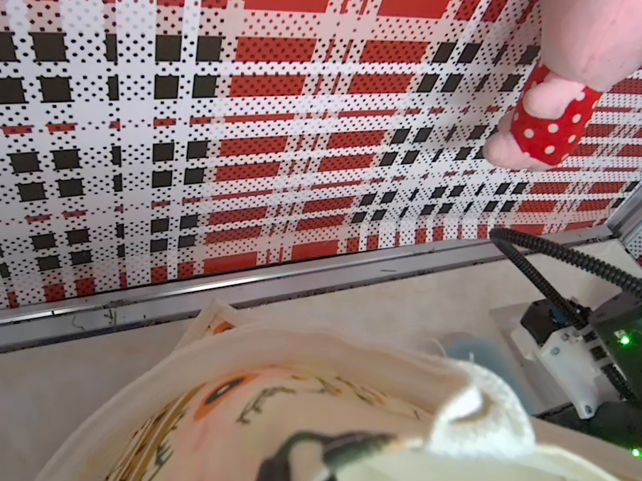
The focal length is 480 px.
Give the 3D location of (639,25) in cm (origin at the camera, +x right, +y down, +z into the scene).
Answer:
(23.3, -14.9, 36.0)

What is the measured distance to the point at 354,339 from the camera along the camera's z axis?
0.130m

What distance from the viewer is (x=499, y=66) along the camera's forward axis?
50.0 centimetres

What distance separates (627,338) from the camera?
0.331 metres

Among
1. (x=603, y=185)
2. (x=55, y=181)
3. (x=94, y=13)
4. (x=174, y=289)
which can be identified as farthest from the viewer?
(x=603, y=185)

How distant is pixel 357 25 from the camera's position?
1.287ft

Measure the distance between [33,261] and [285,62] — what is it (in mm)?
309

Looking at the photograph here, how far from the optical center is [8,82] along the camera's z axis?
1.033ft

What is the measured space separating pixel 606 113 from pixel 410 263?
0.308 meters

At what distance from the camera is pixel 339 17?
0.380 m

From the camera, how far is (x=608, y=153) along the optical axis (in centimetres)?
70.8

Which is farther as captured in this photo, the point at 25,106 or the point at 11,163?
the point at 11,163

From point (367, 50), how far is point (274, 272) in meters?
0.289

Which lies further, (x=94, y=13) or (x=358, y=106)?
(x=358, y=106)

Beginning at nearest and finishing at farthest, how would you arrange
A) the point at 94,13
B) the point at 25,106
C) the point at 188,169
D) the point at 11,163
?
the point at 94,13 → the point at 25,106 → the point at 11,163 → the point at 188,169

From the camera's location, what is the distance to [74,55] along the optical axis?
319mm

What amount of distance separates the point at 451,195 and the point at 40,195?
505 mm

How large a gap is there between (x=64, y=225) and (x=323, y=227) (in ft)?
0.988

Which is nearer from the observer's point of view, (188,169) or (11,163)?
(11,163)

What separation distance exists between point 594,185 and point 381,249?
13.96 inches

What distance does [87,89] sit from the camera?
344 millimetres

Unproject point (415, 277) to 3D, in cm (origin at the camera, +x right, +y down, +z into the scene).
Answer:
(12.2, 4.4, 64.1)

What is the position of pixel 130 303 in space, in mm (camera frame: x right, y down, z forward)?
(-214, 66, 527)
